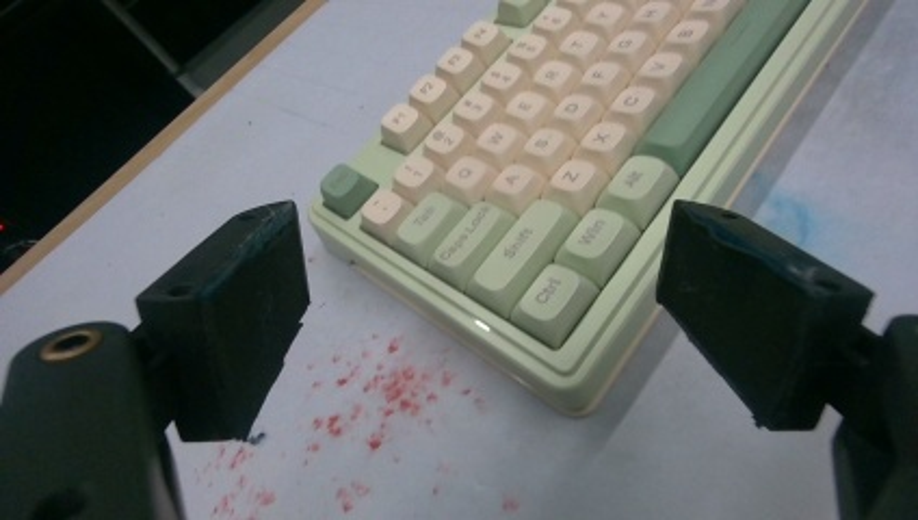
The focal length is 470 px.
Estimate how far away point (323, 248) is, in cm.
23.3
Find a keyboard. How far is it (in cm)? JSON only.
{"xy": [598, 109], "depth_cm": 17.3}
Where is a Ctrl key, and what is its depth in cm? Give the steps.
Location: (559, 297)
Opposite edges: (534, 334), (574, 274)
Size in the image = √((574 - 534)² + (334 - 274)²) = 72 px
Real size ≈ 2.1 cm
Depth = focal length × real size / size in the image = 470 × 2.1 / 72 = 13.7 cm
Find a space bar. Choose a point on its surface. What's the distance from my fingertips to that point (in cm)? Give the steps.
Where the fingertips would meet: pixel (480, 240), depth ≈ 10.8 cm
Space bar: pixel (680, 133), depth ≈ 15.2 cm
Forward = object depth - fingertip depth = 15.2 - 10.8 = 4.4 cm
Right of the fingertips ≈ 6.7 cm
Down from the fingertips ≈ -3.7 cm
Straight-line distance = √(forward² + right² + down²) = √(4.4² + 6.7² + (-3.7)²) = 8.8 cm
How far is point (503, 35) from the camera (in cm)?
21.4
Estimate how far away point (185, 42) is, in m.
1.40
